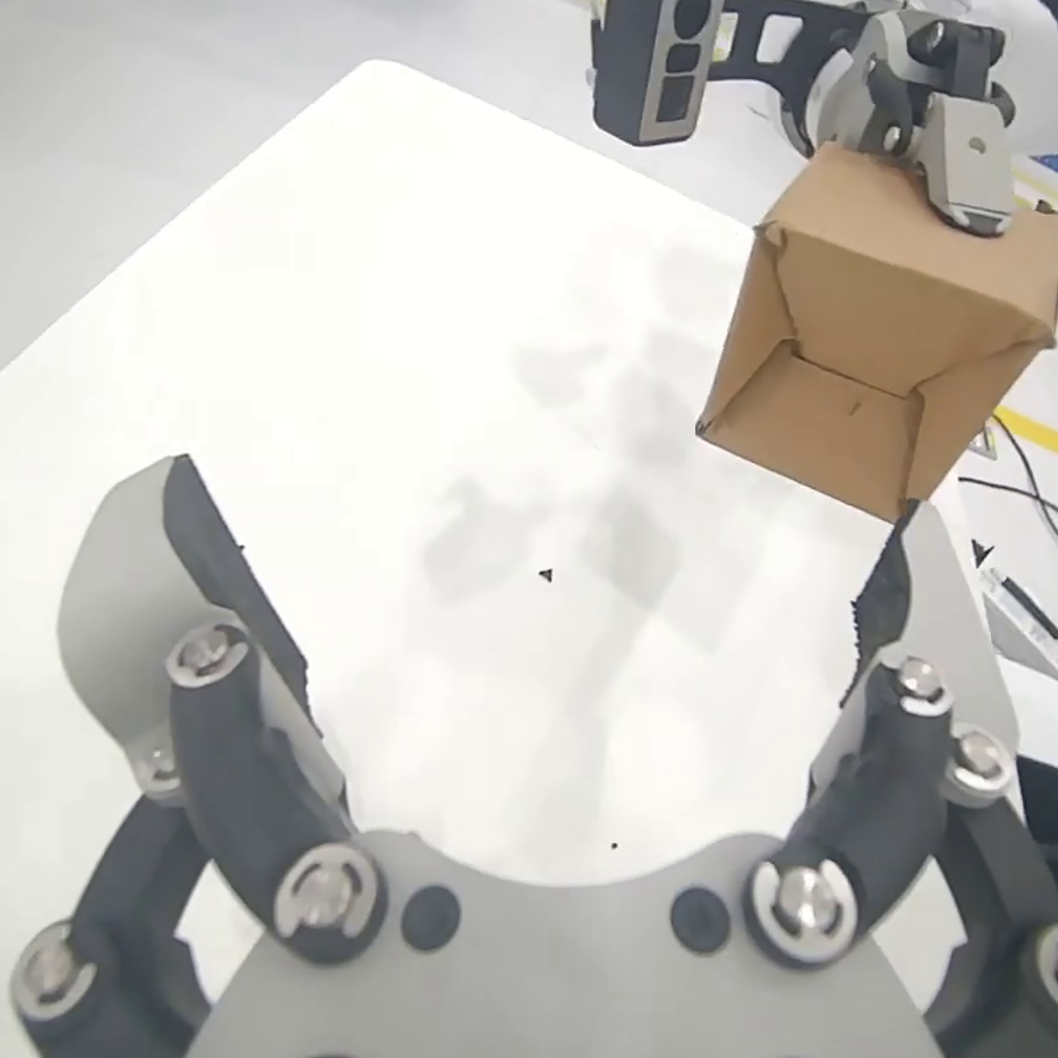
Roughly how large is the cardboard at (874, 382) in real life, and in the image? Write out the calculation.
Actual span ~ 9.2 cm
Opposite edges: (839, 499), (929, 206)
Apparent span = sqrt((929 - 839)**2 + (499 - 206)**2) = 307 px
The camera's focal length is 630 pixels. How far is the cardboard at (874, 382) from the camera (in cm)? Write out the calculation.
Depth = focal length * actual span / apparent span = 630 * 9.2 / 307 = 18.9 cm
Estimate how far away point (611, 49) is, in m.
0.231
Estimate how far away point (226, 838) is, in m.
0.065
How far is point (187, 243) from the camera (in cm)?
37.7
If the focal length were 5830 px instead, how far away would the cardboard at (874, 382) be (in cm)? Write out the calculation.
Depth = focal length * actual span / apparent span = 5830 * 9.2 / 307 = 174.7 cm
